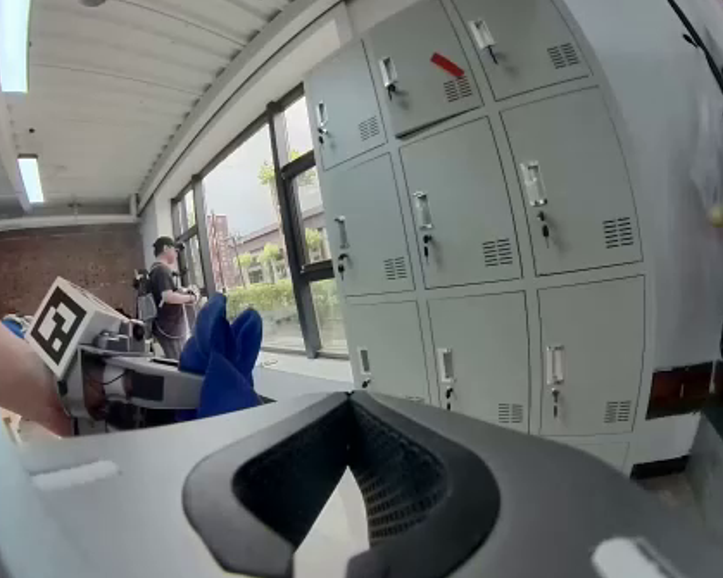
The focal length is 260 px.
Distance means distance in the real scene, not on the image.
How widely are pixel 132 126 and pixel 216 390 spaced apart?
10.393 feet

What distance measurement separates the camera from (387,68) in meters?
0.634

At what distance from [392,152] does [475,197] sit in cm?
27.7

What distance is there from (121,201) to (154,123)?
2.165 m

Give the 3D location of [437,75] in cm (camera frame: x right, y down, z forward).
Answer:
(21.9, -58.7, 57.4)

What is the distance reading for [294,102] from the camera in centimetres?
180.9

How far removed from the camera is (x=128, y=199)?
3.135 m

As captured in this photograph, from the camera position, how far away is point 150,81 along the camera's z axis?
1358 millimetres

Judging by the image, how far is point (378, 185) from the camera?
749 millimetres

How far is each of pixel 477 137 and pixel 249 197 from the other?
2.270 m

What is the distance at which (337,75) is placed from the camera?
736 mm

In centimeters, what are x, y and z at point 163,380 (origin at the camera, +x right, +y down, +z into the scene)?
(-14.7, 7.1, 16.2)

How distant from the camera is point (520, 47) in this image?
17.58 inches

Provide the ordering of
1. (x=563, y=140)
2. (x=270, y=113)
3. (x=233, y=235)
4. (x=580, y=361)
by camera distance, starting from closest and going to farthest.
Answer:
(x=563, y=140) < (x=580, y=361) < (x=270, y=113) < (x=233, y=235)

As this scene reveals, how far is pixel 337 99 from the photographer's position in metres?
0.759

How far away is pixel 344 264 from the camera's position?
871 millimetres

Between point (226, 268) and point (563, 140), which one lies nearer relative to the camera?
point (563, 140)

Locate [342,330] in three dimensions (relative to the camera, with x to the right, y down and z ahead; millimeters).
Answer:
(-138, 307, 1911)

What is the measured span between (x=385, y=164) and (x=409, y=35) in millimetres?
427

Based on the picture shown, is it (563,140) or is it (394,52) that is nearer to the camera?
(563,140)

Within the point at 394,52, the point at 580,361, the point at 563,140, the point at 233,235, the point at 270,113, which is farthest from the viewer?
the point at 233,235

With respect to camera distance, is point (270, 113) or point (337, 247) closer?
point (337, 247)

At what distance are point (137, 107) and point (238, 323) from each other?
9.408 ft
